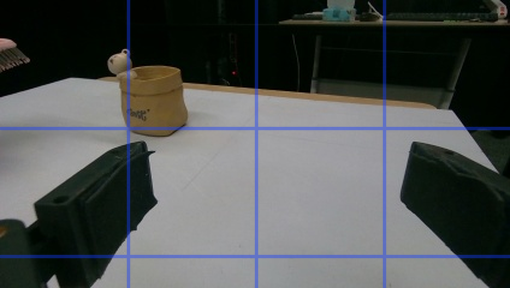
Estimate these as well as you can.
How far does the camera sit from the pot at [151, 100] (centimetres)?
31.7 cm
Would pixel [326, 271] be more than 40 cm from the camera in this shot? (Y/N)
N
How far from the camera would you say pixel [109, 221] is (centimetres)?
6.7 cm
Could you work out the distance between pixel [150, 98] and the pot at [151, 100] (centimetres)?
0.3 cm
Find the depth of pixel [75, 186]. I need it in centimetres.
6.2 cm
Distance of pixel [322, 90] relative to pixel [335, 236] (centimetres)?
167.5 cm
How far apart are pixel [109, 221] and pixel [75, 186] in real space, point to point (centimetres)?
1.2 cm
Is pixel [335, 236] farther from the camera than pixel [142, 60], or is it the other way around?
Pixel [142, 60]
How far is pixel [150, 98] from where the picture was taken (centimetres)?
31.5 cm
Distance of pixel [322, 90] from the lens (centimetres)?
176.2 cm
